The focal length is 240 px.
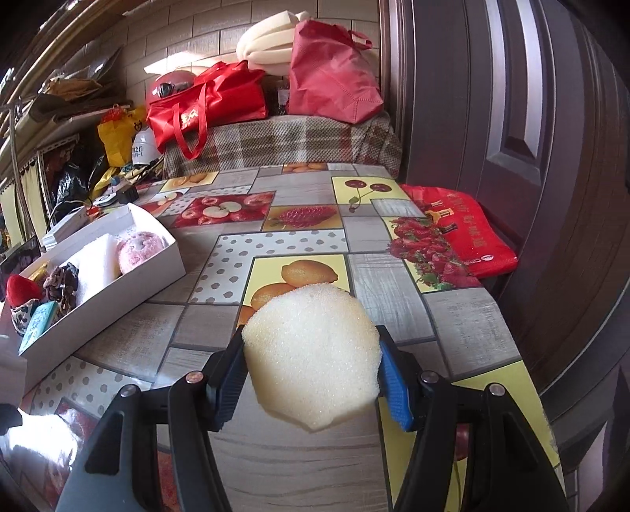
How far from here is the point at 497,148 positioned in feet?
1.324

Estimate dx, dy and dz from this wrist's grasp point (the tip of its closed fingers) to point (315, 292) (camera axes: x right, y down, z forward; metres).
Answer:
(0.000, -0.025, -0.015)

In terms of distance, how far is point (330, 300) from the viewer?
0.364 feet

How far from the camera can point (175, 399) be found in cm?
6.1

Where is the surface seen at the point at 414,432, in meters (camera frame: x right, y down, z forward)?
(0.060, 0.098, 0.111)

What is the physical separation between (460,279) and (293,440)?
0.662ft

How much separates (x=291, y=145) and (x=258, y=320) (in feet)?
2.030

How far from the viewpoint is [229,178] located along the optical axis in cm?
50.2

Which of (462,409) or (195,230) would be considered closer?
(462,409)

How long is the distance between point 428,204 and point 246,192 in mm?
448

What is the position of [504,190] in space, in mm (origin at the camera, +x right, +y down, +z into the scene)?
(443, -177, 408)

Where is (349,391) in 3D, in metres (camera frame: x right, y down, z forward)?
(0.014, 0.046, 0.082)

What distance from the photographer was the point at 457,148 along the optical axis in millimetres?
543

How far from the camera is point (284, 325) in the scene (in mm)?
104

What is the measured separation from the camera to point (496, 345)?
14.5cm

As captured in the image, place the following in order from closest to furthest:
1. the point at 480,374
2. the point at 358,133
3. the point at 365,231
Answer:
the point at 480,374 → the point at 365,231 → the point at 358,133

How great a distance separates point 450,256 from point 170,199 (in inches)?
20.10

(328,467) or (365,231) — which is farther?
(365,231)

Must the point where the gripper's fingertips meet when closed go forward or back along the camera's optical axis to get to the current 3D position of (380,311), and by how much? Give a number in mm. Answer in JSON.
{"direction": "forward", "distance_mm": 60}

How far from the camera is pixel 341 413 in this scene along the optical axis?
0.079 meters

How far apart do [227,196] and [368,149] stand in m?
0.381

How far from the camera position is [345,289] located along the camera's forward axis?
0.702ft

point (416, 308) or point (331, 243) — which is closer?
point (416, 308)

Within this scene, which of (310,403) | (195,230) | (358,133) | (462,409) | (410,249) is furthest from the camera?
(358,133)

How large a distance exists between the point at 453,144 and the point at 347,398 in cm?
72.0

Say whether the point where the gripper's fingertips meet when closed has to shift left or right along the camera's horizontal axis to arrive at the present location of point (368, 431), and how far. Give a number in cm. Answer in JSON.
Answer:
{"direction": "right", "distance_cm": 3.2}

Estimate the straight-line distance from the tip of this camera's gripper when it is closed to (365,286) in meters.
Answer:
0.100
